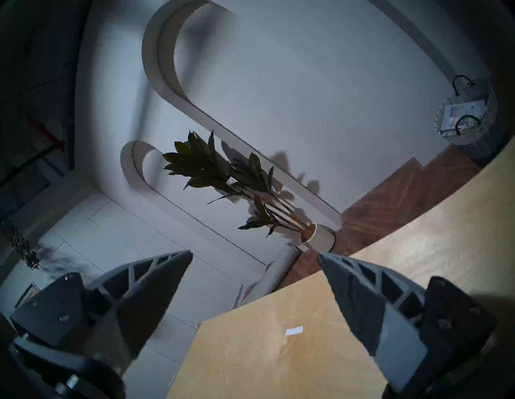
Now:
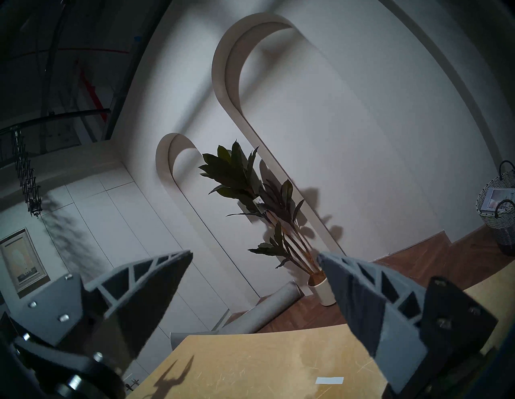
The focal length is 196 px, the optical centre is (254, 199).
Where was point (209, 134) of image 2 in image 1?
[163, 132]
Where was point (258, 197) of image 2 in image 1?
[230, 178]
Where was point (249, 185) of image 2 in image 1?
[219, 169]
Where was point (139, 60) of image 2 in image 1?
[74, 83]
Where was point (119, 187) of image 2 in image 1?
[100, 211]
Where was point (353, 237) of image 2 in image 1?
[330, 186]
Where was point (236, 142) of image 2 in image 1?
[190, 133]
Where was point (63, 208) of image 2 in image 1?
[57, 249]
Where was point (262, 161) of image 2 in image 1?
[223, 142]
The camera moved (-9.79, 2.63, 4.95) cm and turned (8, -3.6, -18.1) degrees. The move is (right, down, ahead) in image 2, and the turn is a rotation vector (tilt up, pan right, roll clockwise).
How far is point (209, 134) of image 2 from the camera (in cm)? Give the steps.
Match in image 1: (163, 132)
Lens distortion: small
With the camera's turn undone = (163, 132) rotated by (-8, 3.6, 18.1) degrees = (200, 141)
Parallax in x = 200 - 209 = -9 px, too small to triangulate
Depth by eye ~ 173.9 cm
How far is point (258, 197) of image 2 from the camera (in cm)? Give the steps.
Match in image 1: (230, 178)
Lens distortion: small
With the camera's turn undone = (230, 178) rotated by (-8, 3.6, 18.1) degrees = (246, 201)
Parallax in x = 246 - 258 = -12 px
Pixels from centre = 246 - 254 = -8 px
Depth = (focal length * move right - pixels from centre * move ahead) / parallax = (196 * (-9.79) - (-8) * 4.95) / (-12) = (-1918.84 - (-39.6)) / (-12) = -1879.24 / (-12) = 156.6 cm
